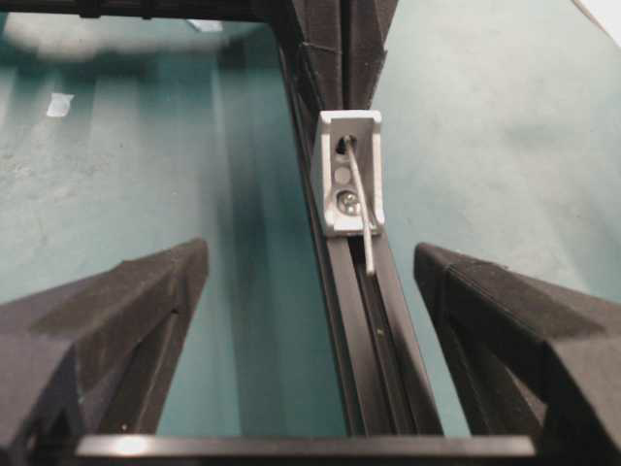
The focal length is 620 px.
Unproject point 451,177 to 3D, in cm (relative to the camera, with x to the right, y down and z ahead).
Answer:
(6.8, -2.3, 27.4)

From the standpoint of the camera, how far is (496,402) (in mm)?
128

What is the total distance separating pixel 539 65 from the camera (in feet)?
1.149

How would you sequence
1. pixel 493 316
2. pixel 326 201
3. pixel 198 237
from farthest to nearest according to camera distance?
pixel 198 237 → pixel 326 201 → pixel 493 316

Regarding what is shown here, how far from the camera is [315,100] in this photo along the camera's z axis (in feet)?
0.654

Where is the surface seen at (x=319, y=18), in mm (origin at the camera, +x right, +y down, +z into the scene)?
(6, -67, 196)

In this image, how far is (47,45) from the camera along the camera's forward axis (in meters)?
0.308

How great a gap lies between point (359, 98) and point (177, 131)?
0.349 feet

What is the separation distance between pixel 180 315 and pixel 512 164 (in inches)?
7.79

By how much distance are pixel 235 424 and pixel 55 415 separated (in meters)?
0.102

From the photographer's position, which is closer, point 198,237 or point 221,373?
point 221,373

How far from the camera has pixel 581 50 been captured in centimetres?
36.7

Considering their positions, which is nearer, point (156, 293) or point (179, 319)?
point (156, 293)

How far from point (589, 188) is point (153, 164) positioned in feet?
0.635

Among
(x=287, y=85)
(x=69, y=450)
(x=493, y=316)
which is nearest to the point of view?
(x=69, y=450)

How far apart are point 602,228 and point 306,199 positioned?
0.132 m

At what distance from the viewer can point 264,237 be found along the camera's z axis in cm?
23.6

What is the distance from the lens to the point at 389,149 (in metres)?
0.283

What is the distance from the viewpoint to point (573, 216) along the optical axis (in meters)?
0.265

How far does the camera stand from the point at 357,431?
0.157 metres

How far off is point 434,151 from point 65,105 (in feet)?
0.554

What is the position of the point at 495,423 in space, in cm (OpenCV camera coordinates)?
(3.9, 3.9, 12.4)

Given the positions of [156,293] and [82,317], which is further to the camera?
[156,293]
